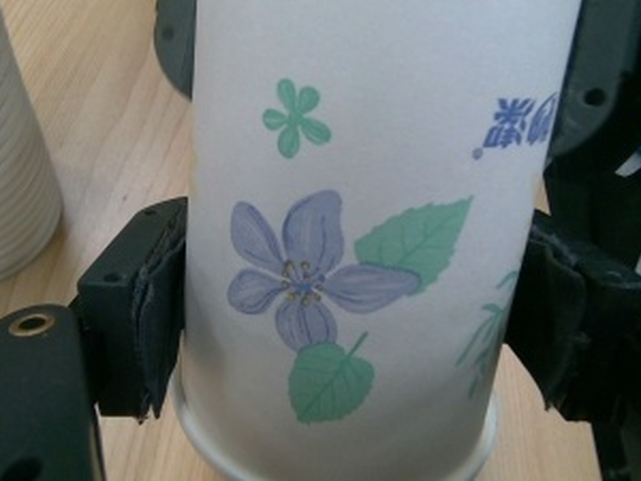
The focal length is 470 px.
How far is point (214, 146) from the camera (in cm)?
6.9
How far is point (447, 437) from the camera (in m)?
0.082
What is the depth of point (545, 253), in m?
0.081
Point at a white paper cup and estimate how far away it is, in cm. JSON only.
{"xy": [377, 71], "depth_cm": 5.6}
